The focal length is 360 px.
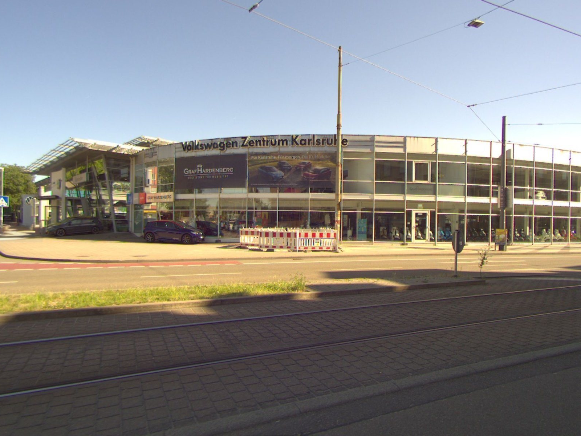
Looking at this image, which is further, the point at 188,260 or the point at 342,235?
the point at 342,235

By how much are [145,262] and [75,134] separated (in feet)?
63.1

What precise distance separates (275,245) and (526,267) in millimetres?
11552

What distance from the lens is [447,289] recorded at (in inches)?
304

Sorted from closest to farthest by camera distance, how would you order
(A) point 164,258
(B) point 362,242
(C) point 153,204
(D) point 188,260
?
(D) point 188,260 → (A) point 164,258 → (B) point 362,242 → (C) point 153,204

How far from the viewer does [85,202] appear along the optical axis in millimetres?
37231

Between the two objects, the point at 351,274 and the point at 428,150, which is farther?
the point at 428,150

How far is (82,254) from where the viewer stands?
47.7ft

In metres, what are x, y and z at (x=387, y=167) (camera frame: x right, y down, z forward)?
(8.45, -4.21, 31.33)

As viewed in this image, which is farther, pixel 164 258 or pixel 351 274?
pixel 164 258

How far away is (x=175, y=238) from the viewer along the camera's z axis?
2523cm

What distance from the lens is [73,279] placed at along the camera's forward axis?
8600 millimetres

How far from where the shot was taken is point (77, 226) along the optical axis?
30.0m

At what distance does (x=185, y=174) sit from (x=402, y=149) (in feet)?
52.4

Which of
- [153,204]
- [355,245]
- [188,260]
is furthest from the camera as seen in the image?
[153,204]

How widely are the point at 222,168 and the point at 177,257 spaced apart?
1183 centimetres

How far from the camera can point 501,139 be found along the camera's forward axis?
72.1 feet

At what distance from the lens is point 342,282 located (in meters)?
7.66

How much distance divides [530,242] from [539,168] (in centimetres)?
924

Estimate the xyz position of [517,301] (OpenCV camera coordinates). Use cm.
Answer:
(416, 147, 663)

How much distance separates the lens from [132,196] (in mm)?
30372

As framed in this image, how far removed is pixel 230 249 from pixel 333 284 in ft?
34.8

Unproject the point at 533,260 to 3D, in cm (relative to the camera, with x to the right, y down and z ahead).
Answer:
(987, 165, 1475)
